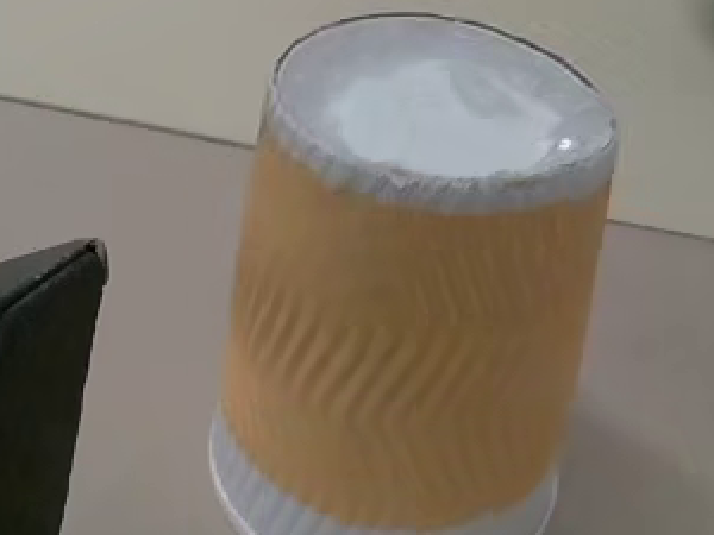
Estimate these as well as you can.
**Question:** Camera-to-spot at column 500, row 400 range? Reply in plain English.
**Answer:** Approximately 14.6 cm.

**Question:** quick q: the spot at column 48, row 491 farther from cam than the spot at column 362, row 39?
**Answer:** nope

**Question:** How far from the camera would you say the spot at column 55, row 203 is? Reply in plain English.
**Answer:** 24.0 cm from the camera.

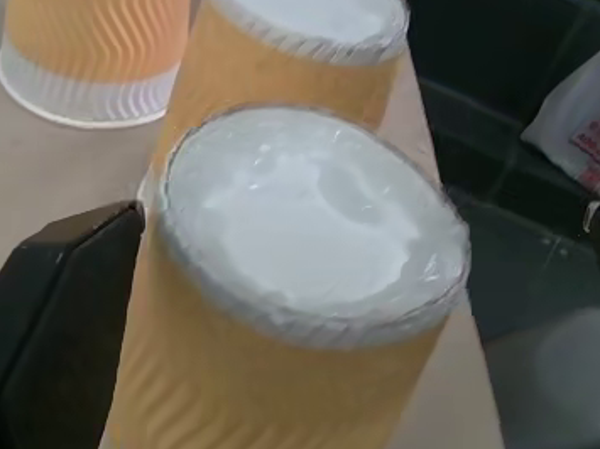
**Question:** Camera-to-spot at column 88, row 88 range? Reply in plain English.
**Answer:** Approximately 22.2 cm.

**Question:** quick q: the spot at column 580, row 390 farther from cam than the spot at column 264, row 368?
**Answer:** yep

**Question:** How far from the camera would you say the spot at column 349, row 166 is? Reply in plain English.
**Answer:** 11.8 cm from the camera.

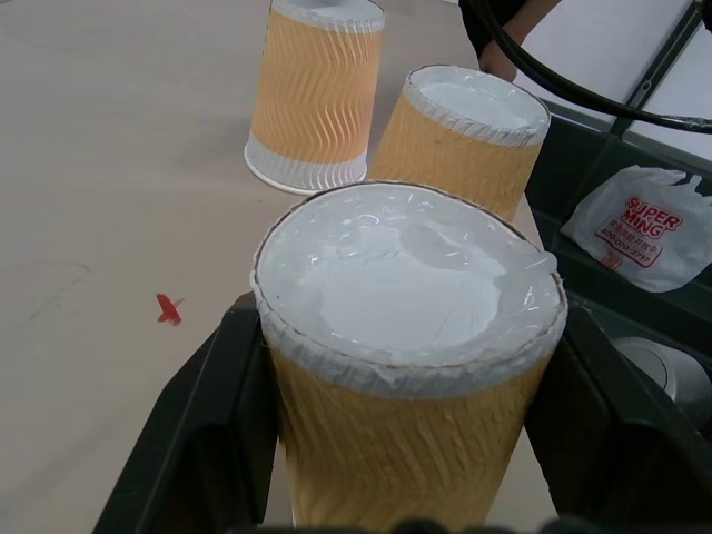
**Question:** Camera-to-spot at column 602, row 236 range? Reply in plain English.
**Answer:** Approximately 103.0 cm.

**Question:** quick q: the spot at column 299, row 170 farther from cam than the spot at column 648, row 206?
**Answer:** nope

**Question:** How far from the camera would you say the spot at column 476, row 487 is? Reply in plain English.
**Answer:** 7.6 cm from the camera.

